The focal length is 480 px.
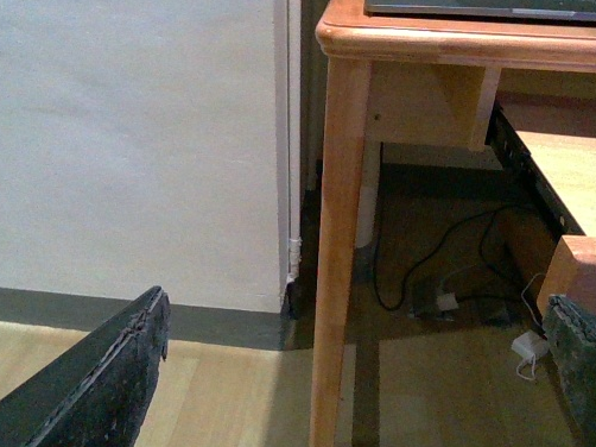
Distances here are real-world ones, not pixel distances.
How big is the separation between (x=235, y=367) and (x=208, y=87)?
57.9 cm

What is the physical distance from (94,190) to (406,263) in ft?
2.682

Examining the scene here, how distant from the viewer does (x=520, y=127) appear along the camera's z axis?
0.392m

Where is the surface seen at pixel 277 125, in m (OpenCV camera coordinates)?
(-0.033, -0.157, 0.756)

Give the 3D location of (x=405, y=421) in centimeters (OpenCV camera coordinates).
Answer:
(20.4, 37.4, 89.8)

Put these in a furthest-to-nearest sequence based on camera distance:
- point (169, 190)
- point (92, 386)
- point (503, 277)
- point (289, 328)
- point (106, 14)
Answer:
1. point (503, 277)
2. point (289, 328)
3. point (169, 190)
4. point (106, 14)
5. point (92, 386)

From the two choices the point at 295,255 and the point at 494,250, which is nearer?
the point at 295,255

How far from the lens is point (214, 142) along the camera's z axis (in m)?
0.777

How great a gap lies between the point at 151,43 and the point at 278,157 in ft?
0.847

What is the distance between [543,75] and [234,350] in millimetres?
824

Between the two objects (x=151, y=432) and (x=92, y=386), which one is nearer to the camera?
(x=92, y=386)

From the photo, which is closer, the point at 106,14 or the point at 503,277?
the point at 106,14

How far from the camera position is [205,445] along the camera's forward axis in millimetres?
862

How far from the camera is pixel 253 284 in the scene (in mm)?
944

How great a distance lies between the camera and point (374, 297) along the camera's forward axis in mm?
1186

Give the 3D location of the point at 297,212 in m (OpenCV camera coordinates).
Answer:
(-0.001, -0.021, 0.885)

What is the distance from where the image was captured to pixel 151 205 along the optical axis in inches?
33.70

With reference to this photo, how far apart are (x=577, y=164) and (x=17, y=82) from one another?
78.7cm

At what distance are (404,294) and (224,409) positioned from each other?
0.522 m

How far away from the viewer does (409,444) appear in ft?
2.821

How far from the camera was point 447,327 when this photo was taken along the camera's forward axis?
1.099 meters

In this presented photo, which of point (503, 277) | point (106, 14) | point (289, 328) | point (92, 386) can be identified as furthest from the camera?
point (503, 277)

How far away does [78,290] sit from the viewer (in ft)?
3.272
